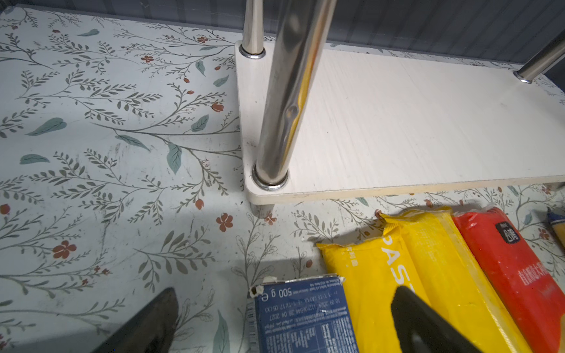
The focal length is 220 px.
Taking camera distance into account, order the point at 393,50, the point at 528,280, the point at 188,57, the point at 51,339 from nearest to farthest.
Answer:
the point at 51,339
the point at 528,280
the point at 188,57
the point at 393,50

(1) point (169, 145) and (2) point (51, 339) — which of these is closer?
(2) point (51, 339)

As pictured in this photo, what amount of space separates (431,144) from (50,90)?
0.431 m

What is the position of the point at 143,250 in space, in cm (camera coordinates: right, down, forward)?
(-12.1, 6.0, 19.2)

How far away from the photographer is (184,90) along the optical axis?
292mm

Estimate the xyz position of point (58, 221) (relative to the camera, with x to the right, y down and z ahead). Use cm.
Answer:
(-19.3, 3.6, 19.0)

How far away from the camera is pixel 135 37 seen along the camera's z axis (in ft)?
1.071

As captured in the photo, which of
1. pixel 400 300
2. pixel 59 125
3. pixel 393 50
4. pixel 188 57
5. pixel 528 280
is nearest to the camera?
pixel 400 300

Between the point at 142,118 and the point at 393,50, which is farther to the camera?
the point at 393,50

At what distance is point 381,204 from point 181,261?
22.2 cm

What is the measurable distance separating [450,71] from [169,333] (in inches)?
16.81

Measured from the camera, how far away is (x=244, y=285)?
19.3 cm

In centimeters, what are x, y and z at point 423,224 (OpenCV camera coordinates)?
(14.6, 4.7, 22.6)

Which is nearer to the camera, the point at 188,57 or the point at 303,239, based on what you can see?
the point at 303,239

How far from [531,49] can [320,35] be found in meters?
0.870

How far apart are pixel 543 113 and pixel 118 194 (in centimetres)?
55.2

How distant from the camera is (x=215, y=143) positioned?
0.261 m

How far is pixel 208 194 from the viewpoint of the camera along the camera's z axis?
8.97 inches

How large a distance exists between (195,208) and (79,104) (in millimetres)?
183

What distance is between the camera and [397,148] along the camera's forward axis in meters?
0.221

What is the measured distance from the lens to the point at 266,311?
15.7 centimetres

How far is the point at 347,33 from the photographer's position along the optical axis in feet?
1.541

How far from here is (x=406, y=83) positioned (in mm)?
284
